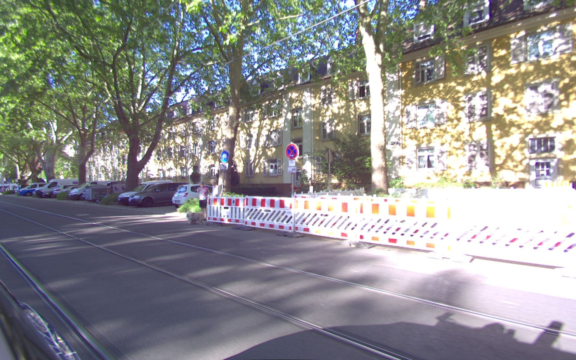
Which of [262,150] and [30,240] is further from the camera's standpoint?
[262,150]

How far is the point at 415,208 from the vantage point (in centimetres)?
642

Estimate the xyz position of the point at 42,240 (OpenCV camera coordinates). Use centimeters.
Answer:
(-644, 160, 800)

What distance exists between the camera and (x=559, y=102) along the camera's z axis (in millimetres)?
15893

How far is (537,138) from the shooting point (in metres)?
16.7

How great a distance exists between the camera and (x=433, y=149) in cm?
2049

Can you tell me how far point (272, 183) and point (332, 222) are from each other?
21.4 m

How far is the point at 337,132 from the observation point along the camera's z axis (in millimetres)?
25532

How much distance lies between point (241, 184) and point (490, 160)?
20.6 metres

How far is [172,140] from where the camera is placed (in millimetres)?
43582

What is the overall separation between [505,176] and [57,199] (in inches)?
1599

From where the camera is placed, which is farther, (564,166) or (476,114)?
(476,114)

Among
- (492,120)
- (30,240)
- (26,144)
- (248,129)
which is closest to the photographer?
(30,240)

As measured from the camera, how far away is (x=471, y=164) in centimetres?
1859

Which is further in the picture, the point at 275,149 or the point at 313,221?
the point at 275,149

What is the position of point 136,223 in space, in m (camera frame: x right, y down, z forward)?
(-5.66, 1.67, 11.49)

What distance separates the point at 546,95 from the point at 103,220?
23.0 m

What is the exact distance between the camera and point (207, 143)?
1491 inches

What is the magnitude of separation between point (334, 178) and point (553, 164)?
1256 cm

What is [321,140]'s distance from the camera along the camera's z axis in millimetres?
26534

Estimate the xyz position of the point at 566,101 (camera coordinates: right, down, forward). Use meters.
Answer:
(14.87, -3.97, 15.72)

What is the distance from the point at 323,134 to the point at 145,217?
17028mm

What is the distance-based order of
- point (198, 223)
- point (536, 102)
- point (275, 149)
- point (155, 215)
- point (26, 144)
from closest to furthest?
point (198, 223), point (155, 215), point (536, 102), point (275, 149), point (26, 144)
